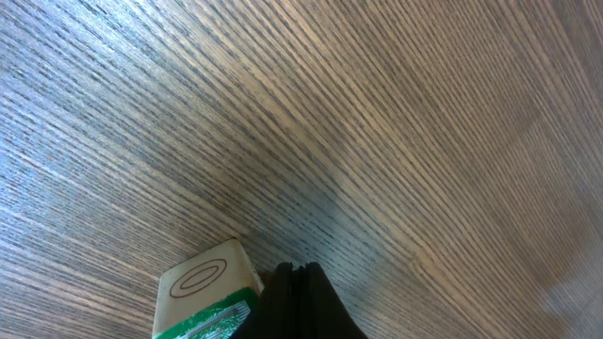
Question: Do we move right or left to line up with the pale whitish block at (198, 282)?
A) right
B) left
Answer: B) left

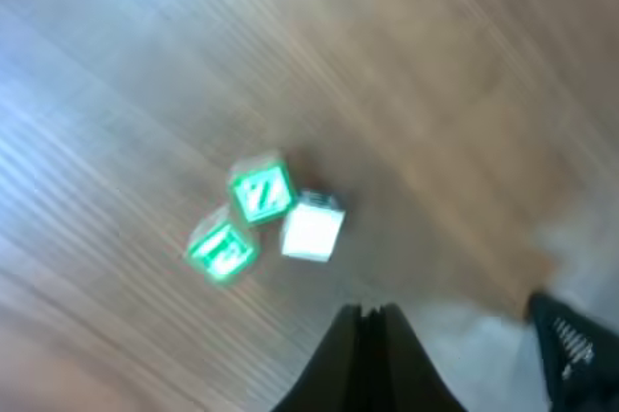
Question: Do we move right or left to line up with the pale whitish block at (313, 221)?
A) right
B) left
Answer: B) left

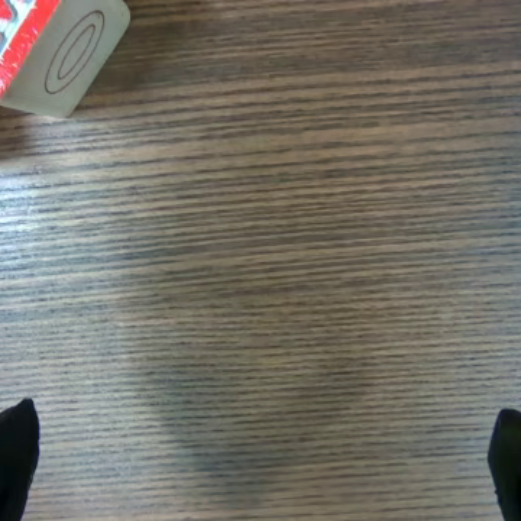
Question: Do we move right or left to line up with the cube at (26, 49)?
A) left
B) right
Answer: A) left

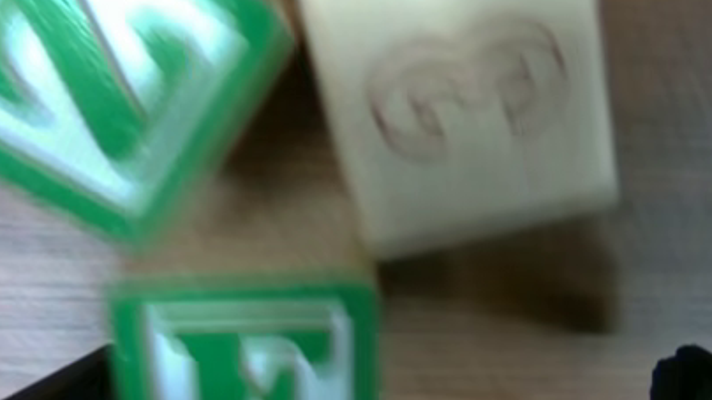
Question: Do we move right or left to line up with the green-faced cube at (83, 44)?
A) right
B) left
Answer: B) left

